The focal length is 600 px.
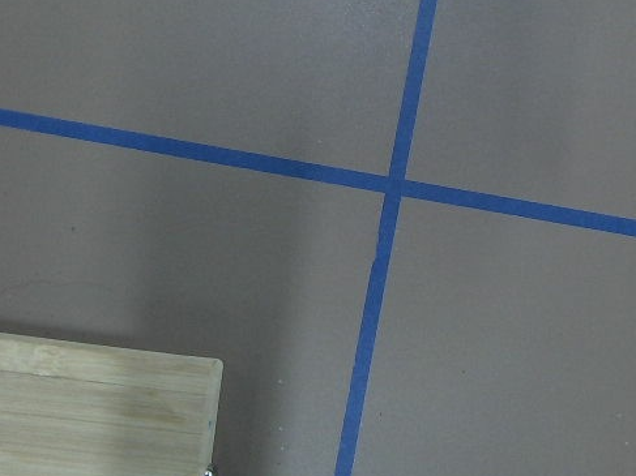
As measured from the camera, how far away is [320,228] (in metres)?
0.367

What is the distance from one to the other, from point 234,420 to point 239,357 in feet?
0.124

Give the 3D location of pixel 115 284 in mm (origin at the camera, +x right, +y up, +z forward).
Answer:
(-122, -29, 373)

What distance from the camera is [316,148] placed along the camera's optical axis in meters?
0.368

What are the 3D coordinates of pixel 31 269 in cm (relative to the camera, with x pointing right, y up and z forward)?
(-17.3, -1.9, 37.6)

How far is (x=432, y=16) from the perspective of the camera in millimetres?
366

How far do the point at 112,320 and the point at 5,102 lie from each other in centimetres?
14.9

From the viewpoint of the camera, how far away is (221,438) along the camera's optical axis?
1.202 feet

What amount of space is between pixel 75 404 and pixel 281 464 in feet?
0.409

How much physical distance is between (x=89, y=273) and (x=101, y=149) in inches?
2.98

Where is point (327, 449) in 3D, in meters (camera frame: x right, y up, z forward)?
(0.006, -0.128, 0.363)

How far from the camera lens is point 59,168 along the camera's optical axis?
377mm

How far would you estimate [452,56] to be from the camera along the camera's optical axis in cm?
36.5

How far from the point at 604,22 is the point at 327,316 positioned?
0.247m

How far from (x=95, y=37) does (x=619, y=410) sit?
15.43 inches

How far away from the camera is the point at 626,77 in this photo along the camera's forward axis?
35.9 cm

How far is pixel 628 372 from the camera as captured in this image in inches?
13.96

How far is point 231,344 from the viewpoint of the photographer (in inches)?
14.48
